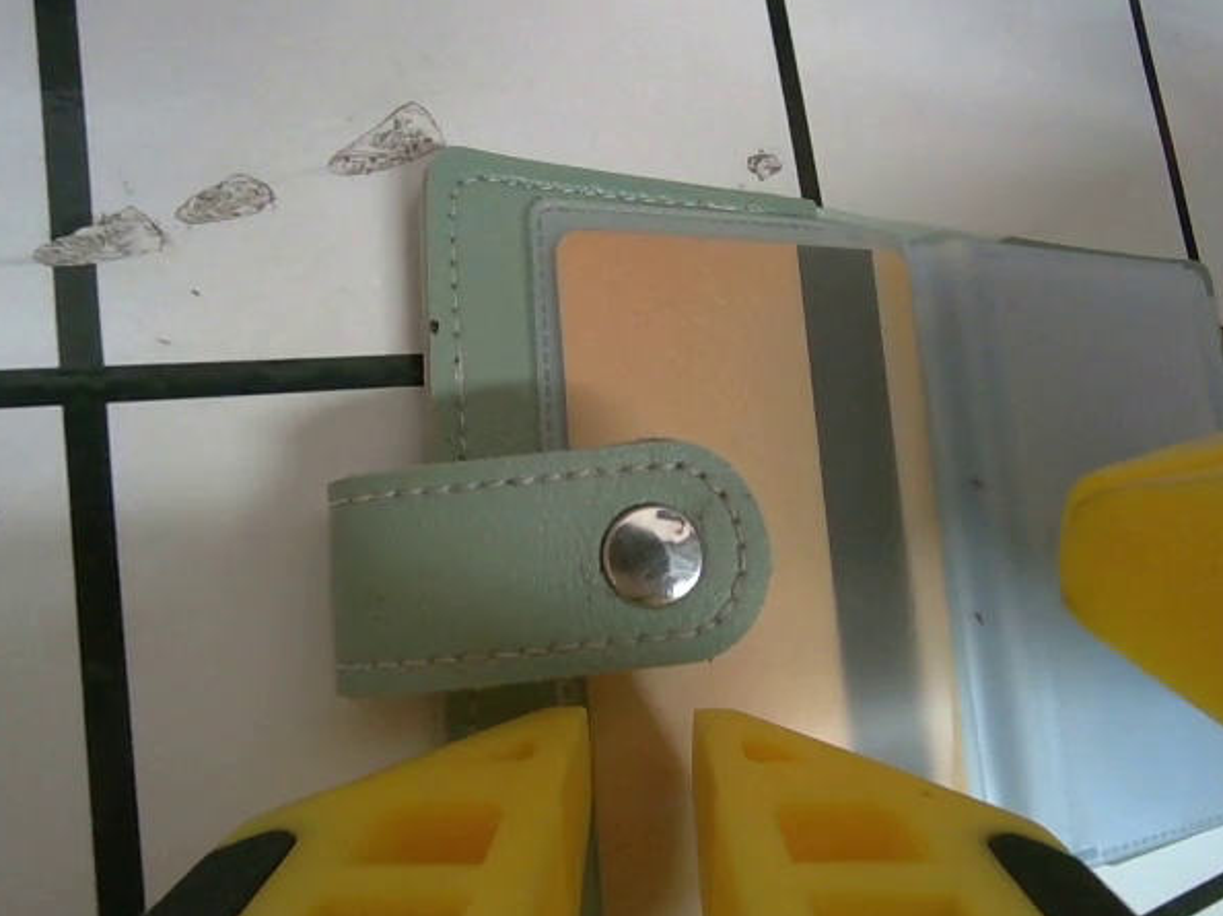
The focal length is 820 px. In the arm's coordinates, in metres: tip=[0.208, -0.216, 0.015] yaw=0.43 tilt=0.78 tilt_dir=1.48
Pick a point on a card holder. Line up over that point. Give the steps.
Card holder: at (491, 569)
Where the gripper would land: (630, 743)
Error right in the image ~ -0.022 m
Error up in the image ~ 0.020 m
Image right, in the arm's axes = (cos(yaw), sin(yaw)) = (cos(0.43), sin(0.43)) = (0.909, 0.417)
Image up, in the arm's axes = (-sin(yaw), cos(yaw)) = (-0.417, 0.909)
Move = error right * image right + error up * image up = -0.022 * (0.909, 0.417) + 0.020 * (-0.417, 0.909) = (-0.028, 0.009) m
New position = tip + move = (0.208, -0.216) + (-0.028, 0.009) = (0.180, -0.207) m
Length of the move = sqrt((-0.028)**2 + 0.009**2) = 0.029 m
Already lined up (within 0.02 m)? 0.029 >= 0.02, so no
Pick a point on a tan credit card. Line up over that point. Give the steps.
Tan credit card: at (674, 363)
Where the gripper would land: (630, 743)
Error right in the image ~ 0.006 m
Error up in the image ~ 0.047 m
Image right, in the arm's axes = (cos(yaw), sin(yaw)) = (cos(0.43), sin(0.43)) = (0.909, 0.417)
Image up, in the arm's axes = (-sin(yaw), cos(yaw)) = (-0.417, 0.909)
Move = error right * image right + error up * image up = 0.006 * (0.909, 0.417) + 0.047 * (-0.417, 0.909) = (-0.014, 0.045) m
New position = tip + move = (0.208, -0.216) + (-0.014, 0.045) = (0.194, -0.171) m
Length of the move = sqrt((-0.014)**2 + 0.045**2) = 0.047 m
Already lined up (within 0.02 m)? 0.047 >= 0.02, so no
